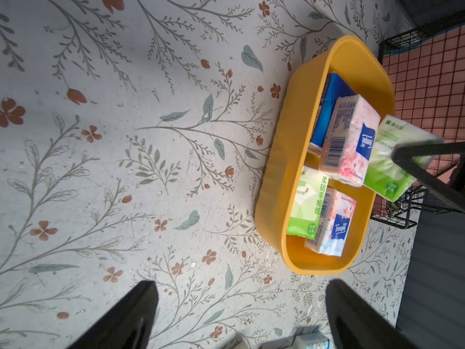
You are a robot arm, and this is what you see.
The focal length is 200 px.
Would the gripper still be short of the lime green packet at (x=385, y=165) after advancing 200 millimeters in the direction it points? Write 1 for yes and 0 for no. 0
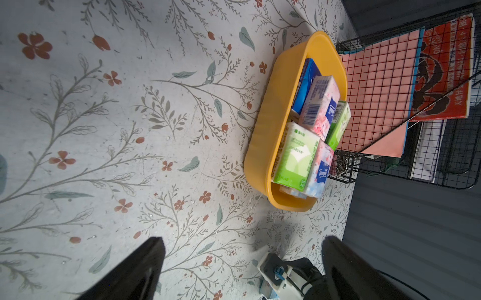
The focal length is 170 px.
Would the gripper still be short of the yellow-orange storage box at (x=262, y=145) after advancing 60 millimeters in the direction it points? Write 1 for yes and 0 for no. 1
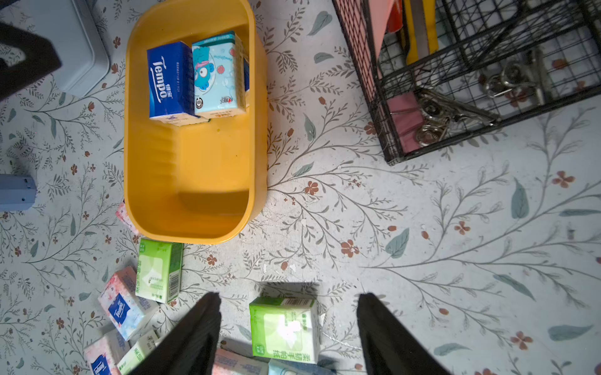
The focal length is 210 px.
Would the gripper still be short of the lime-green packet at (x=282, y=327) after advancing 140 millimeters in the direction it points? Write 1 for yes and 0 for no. 0
